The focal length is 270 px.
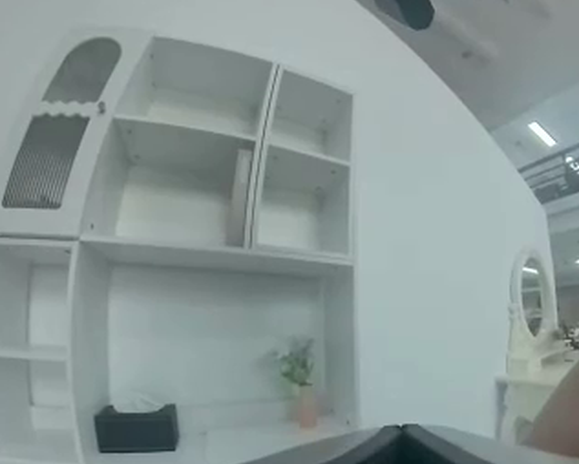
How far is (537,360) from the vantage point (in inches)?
40.86

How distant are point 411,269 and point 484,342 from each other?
2.179 ft

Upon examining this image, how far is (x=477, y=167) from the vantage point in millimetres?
1578

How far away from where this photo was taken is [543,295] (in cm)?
147.8

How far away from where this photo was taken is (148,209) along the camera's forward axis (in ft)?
3.049

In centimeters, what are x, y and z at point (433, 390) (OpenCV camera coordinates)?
(60.4, 69.7, 96.1)

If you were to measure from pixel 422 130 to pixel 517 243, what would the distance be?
1084 mm

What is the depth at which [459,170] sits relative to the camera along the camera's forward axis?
148.2 cm

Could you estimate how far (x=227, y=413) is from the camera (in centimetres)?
76.8

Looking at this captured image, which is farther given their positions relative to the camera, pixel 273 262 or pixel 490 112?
pixel 490 112

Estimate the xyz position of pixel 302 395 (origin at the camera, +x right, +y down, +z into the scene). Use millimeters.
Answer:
(12, 479, 742)

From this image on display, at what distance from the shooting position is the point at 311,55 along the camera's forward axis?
133.7 cm

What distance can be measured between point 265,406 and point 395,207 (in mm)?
971

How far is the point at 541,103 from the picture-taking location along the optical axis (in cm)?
276.6

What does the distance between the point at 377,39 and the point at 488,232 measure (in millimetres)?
1441

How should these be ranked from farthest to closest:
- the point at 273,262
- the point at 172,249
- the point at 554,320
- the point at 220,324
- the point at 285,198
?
the point at 554,320 → the point at 285,198 → the point at 220,324 → the point at 273,262 → the point at 172,249

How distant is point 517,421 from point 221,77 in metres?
2.105

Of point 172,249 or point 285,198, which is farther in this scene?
point 285,198

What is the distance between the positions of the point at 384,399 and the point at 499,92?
447.1 centimetres

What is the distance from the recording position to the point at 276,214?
103.1 cm

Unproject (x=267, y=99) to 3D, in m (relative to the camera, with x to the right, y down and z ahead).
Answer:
(-0.081, -0.401, 0.864)

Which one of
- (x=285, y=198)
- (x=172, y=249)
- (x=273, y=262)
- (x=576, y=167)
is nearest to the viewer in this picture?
(x=172, y=249)
